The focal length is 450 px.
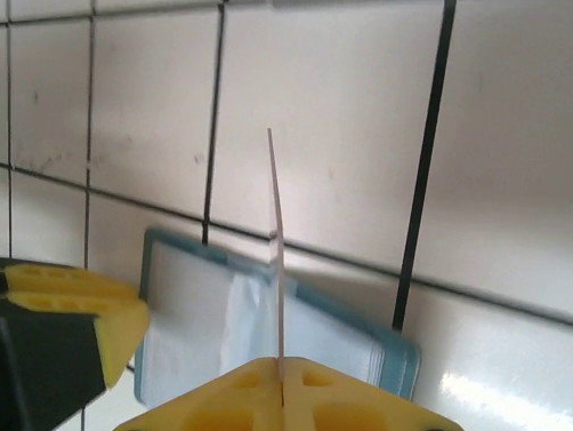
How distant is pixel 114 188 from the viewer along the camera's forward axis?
0.256 metres

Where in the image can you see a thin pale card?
(275, 236)

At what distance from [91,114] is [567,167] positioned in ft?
0.785

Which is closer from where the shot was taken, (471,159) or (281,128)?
(471,159)

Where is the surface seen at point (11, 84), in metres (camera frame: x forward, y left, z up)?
(0.311, 0.194, 0.093)

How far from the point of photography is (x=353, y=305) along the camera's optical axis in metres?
0.178

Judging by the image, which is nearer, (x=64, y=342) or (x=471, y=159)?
(x=471, y=159)

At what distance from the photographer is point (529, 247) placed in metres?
0.142

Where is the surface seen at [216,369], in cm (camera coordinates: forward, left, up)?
(21.5, 3.4, -7.4)

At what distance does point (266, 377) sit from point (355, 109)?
4.59 inches

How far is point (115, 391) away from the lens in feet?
0.905

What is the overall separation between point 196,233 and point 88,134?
0.103m

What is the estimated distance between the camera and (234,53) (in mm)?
199

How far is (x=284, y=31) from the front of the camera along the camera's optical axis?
0.183 metres

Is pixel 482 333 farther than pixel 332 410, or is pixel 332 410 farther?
pixel 482 333

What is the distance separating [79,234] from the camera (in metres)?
0.281

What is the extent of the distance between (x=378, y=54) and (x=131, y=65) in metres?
0.140

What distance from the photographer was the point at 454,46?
0.148 m
